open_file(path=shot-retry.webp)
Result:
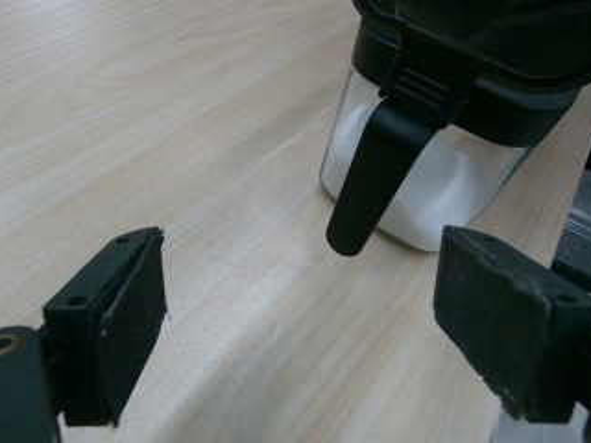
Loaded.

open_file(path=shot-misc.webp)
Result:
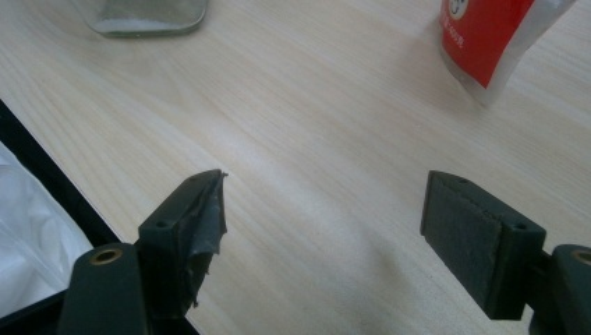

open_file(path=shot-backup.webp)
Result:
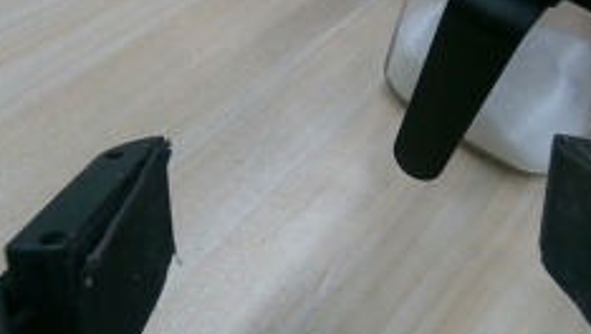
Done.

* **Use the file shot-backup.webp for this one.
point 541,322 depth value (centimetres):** 15
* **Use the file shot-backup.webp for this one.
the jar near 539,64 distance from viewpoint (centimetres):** 15
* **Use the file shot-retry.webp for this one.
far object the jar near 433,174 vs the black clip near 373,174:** jar
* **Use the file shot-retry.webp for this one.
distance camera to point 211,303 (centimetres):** 16
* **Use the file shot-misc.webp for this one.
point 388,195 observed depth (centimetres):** 14
